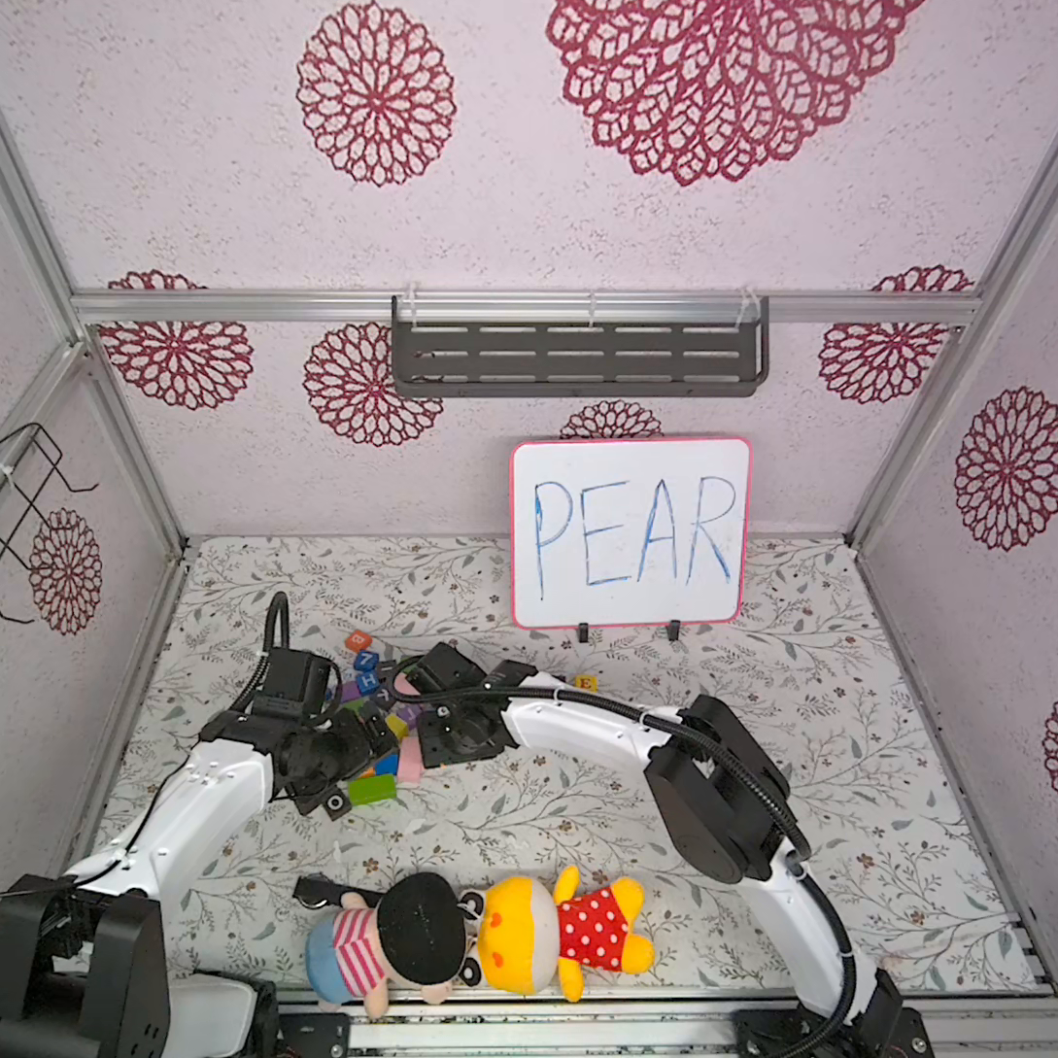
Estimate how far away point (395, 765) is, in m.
0.955
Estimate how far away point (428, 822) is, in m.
0.919
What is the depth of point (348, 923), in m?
0.778
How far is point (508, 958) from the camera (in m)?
0.752
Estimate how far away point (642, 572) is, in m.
1.076
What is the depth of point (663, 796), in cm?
56.6
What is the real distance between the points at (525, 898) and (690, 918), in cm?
21.2
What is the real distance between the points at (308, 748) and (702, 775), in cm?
35.5
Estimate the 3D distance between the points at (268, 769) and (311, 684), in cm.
12.9
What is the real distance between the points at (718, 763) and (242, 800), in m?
0.399
